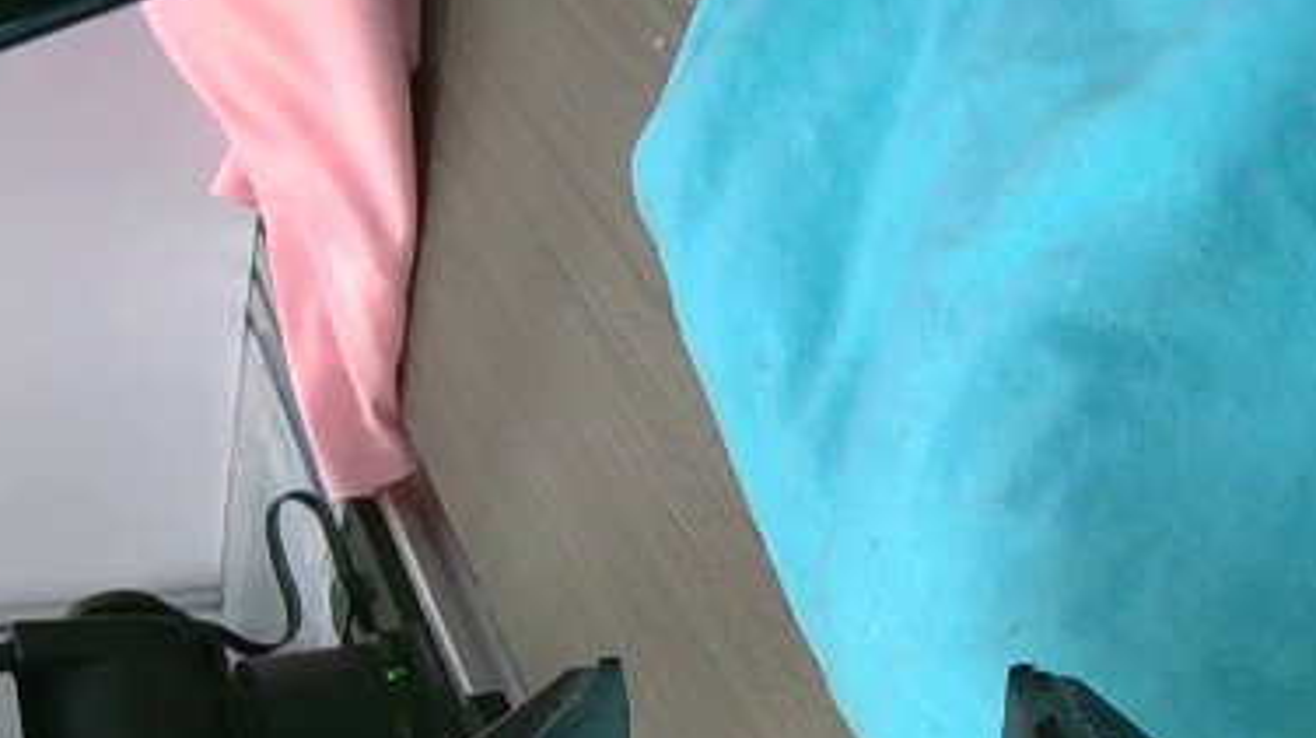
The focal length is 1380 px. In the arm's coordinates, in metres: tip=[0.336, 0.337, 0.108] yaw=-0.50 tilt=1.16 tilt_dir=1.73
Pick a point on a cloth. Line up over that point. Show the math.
Cloth: pixel (1300, 183)
Spot straight below the gripper: (1136, 656)
Gap right in the image ≈ 0.023 m
Gap up in the image ≈ 0.057 m
Image right, in the arm's axes = (cos(yaw), sin(yaw)) = (cos(-0.50), sin(-0.50)) = (0.878, -0.479)
Image up, in the arm's axes = (-sin(yaw), cos(yaw)) = (0.479, 0.878)
Move = gap right * image right + gap up * image up = 0.023 * (0.878, -0.479) + 0.057 * (0.479, 0.878) = (0.047, 0.039) m
New position = tip + move = (0.336, 0.337) + (0.047, 0.039) = (0.383, 0.376) m
Length of the move = sqrt(0.047^2 + 0.039^2) = 0.061 m
Lined up before moving (within 0.02 m)? 0.061 >= 0.02, so no
